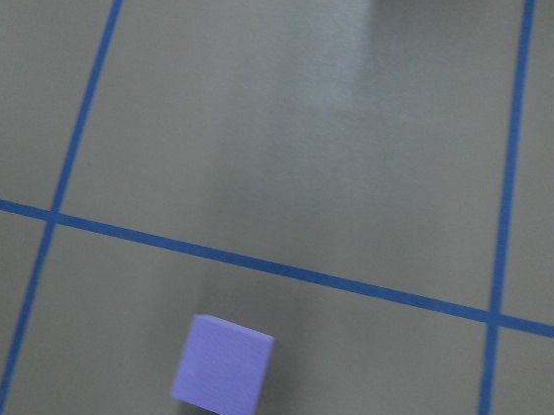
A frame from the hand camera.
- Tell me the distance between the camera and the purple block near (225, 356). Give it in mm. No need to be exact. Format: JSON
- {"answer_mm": 334}
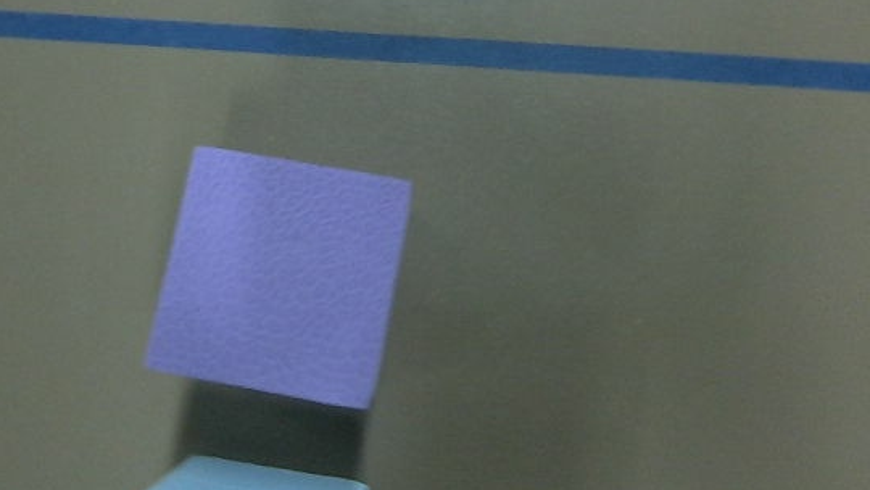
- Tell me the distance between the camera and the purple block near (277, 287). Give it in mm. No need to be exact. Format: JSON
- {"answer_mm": 195}
